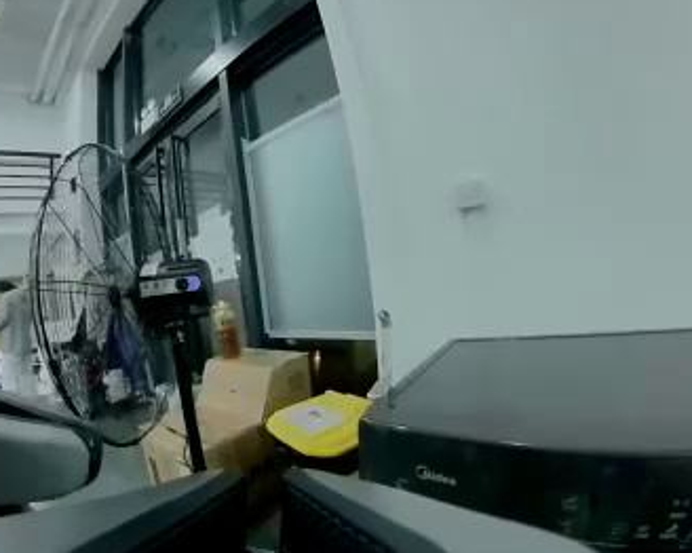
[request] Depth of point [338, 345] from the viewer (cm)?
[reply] About 186.6 cm from the camera.
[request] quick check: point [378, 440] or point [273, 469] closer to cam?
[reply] Point [378, 440] is nearer the lens.
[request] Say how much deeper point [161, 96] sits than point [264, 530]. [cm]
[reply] It's 153.7 cm farther away.
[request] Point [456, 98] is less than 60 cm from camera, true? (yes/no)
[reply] No
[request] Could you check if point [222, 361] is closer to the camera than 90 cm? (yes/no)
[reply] No
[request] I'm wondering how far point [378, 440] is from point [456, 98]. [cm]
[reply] About 104.1 cm.
